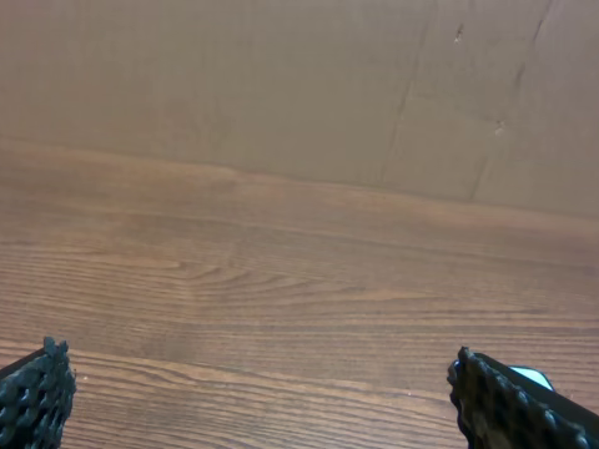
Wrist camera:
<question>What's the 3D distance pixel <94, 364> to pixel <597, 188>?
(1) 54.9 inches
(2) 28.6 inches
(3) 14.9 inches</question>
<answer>(2)</answer>
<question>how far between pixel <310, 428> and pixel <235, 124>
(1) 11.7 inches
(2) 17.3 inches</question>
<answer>(2)</answer>
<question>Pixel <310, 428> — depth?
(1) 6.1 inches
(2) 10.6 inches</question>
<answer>(2)</answer>
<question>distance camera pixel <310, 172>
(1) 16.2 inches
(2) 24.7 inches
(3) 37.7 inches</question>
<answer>(2)</answer>
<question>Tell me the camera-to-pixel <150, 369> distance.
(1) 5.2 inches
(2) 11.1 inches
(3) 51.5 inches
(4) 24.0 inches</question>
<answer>(2)</answer>
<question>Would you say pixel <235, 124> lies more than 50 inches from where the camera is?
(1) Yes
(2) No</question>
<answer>(2)</answer>
